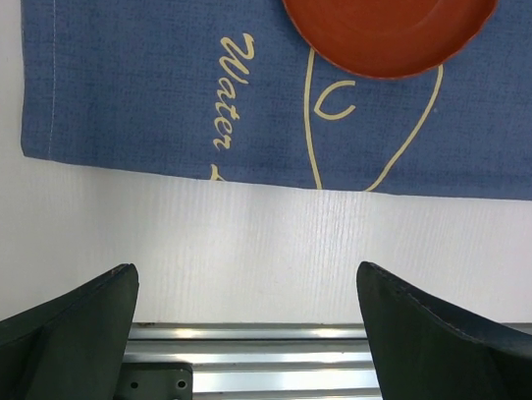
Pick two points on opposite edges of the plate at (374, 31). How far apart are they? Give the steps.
Actual span: about 13.5 cm
Opposite edges: (299, 32), (477, 32)
Span in pixels = 477 - 299 = 178 px
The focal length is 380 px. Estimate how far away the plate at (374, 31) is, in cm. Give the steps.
Distance = focal length * actual span / span in pixels = 380 * 13.5 / 178 = 28.8 cm
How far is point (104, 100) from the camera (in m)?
0.279
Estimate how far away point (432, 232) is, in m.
0.345
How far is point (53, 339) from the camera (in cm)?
8.6
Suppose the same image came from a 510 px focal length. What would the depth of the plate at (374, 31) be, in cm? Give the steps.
Distance = focal length * actual span / span in pixels = 510 * 13.5 / 178 = 38.7 cm
